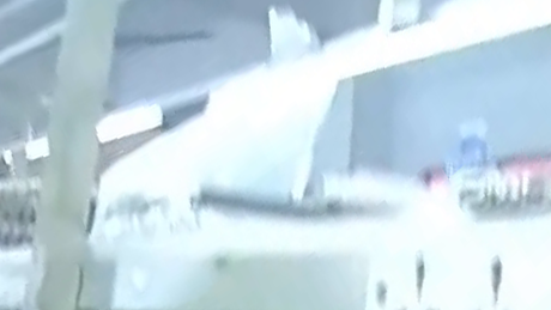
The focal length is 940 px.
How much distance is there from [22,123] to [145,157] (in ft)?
5.435

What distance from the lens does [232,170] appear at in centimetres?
97.5

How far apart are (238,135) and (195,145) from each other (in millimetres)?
44

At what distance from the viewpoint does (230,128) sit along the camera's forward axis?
92.4 centimetres

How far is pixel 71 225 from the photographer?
0.815 metres

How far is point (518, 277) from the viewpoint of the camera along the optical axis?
0.351m

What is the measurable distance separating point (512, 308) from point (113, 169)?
1.992 ft

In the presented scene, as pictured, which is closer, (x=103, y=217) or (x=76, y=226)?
(x=76, y=226)

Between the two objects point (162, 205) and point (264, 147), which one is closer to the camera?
point (162, 205)

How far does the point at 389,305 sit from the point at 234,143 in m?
0.558

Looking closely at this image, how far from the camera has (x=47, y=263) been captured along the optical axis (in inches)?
34.34

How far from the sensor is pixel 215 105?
905 mm

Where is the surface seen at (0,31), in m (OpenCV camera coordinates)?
(-0.602, -0.270, 2.129)

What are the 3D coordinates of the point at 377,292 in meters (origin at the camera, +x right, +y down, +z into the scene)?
(0.045, 0.061, 0.410)

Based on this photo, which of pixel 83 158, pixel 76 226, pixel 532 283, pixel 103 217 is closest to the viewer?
pixel 532 283

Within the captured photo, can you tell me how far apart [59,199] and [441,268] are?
1.490ft

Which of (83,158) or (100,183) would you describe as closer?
(83,158)

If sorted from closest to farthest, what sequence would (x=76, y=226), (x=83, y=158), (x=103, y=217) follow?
(x=83, y=158)
(x=76, y=226)
(x=103, y=217)

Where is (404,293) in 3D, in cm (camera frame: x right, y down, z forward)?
(5.6, 6.0, 40.2)

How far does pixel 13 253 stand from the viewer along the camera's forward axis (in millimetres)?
969

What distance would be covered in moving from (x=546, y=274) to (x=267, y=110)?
2.025 feet

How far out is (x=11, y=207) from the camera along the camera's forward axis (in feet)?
3.290

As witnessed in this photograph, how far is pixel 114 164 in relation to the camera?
35.69 inches
